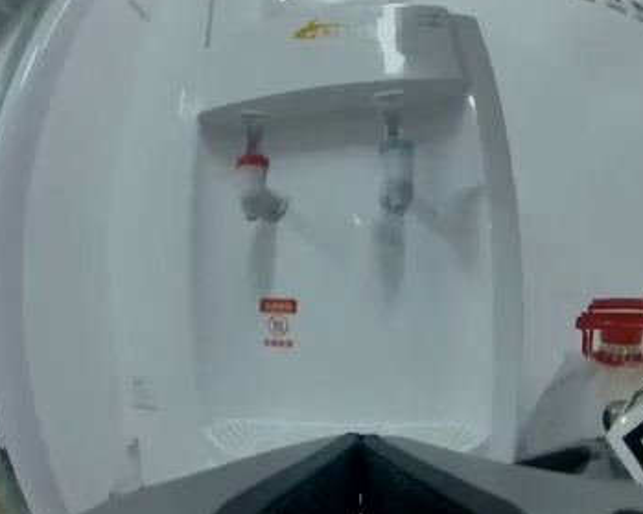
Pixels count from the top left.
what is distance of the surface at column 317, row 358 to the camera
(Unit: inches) 8.9 in.
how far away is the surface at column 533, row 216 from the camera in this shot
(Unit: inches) 17.2 in.
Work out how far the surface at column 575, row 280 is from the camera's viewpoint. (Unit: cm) 40.4 cm.
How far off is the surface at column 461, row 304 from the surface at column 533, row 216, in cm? 38.3 cm.
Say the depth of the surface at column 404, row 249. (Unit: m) 0.223 m.
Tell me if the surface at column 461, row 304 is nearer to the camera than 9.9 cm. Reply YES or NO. NO.
